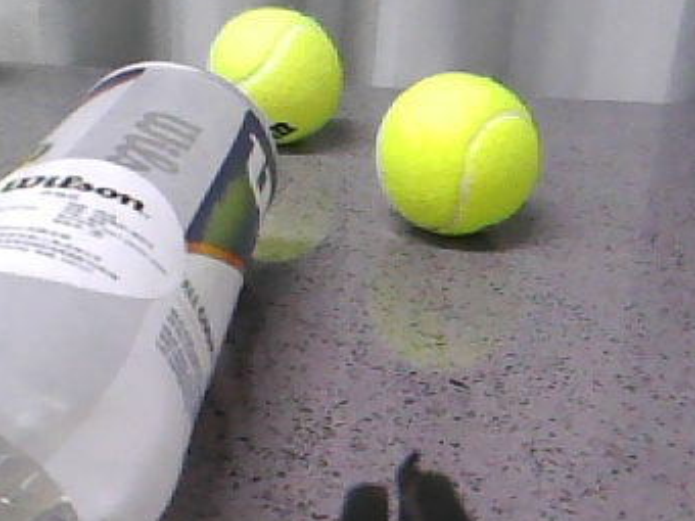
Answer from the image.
Along the viewing direction, how far away is the tennis can at column 62, row 366? Answer in mm. A rough figure will do. Just the number.
194
So which is further, the spot at pixel column 31, row 468 or the spot at pixel column 397, row 176?
spot at pixel column 397, row 176
Find the distance between the spot at pixel column 117, row 419 and the camera. Answer in mm. A rough figure will do. Just the number.
197
distance from the spot at pixel column 236, row 468 to the tennis can at column 62, row 366? Answer in mm. A rough figure will do. Just the number.
86
Which object, the spot at pixel column 117, row 493 or the spot at pixel column 350, row 452, has more distance to the camera?
spot at pixel column 350, row 452
Report the depth value at the spot at pixel column 236, row 468. Answer in mm. A rough figure will do. Just the number.
269
